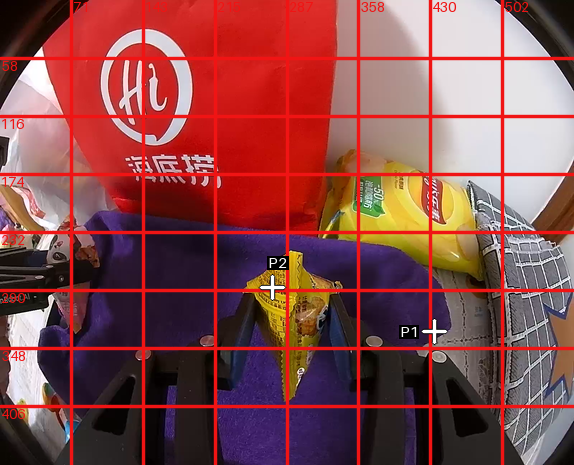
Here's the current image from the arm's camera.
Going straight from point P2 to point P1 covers 5.1 inches.
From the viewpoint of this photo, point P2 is 3.7 inches away.
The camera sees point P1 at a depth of 5.1 inches.
